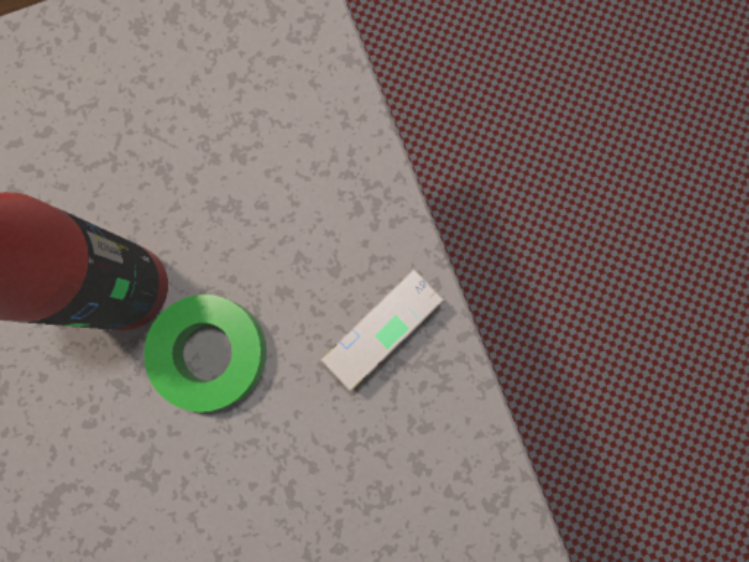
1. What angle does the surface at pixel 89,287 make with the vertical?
about 0 deg
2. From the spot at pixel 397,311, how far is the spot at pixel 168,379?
about 13 cm
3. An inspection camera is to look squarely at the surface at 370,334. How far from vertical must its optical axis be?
about 0 deg
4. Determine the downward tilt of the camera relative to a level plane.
about 83 deg
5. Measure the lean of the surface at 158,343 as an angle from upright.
about 90 deg
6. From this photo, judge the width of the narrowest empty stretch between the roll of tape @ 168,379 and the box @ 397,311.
about 3 cm
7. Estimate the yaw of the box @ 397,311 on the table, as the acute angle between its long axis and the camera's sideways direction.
about 44 deg
